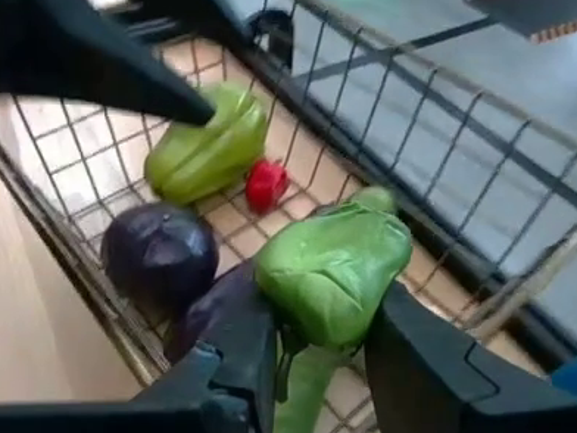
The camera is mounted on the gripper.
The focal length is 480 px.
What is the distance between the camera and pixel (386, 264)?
0.101m

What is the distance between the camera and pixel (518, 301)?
0.174m

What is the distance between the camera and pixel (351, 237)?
0.104m

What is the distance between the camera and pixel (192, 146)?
0.331m

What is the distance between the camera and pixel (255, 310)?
0.090m

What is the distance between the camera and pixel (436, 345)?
0.076m

